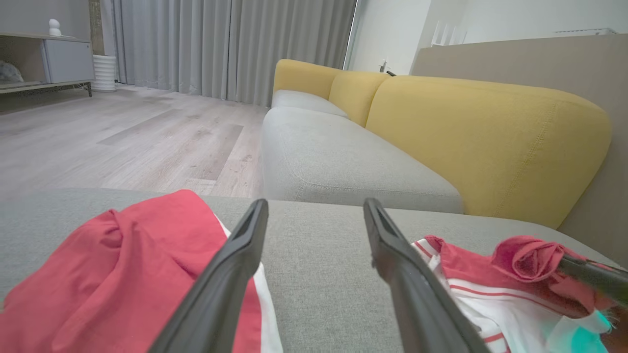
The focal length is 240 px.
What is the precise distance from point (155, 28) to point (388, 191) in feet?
12.389

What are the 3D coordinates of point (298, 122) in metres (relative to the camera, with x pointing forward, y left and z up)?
(1.052, 0.068, 0.285)

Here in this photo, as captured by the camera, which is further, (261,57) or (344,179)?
(261,57)

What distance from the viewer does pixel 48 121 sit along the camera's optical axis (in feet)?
4.789

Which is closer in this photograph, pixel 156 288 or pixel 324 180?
pixel 156 288

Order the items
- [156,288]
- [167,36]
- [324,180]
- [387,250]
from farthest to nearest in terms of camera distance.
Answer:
[167,36]
[324,180]
[156,288]
[387,250]

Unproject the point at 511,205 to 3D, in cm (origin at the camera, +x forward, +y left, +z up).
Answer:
(67.1, -57.0, -5.3)

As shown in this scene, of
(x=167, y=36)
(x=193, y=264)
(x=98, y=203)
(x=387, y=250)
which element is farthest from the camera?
(x=167, y=36)

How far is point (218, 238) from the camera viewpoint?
224 millimetres

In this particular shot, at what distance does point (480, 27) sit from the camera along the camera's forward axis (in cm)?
148.9

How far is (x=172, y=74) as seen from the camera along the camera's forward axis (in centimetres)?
318.2

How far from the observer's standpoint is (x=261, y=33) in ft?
10.319

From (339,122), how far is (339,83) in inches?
51.90

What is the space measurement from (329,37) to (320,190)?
11.274ft

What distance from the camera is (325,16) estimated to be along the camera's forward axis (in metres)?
3.178

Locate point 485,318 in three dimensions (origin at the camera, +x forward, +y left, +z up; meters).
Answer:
(0.205, -0.152, -0.116)

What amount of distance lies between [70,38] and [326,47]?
275.9 centimetres

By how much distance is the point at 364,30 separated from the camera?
108.21 inches

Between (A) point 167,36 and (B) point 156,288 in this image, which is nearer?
(B) point 156,288

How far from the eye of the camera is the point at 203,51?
3.131m

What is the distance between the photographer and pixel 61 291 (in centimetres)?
13.6

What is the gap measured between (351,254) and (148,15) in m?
3.994

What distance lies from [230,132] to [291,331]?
2.024 metres
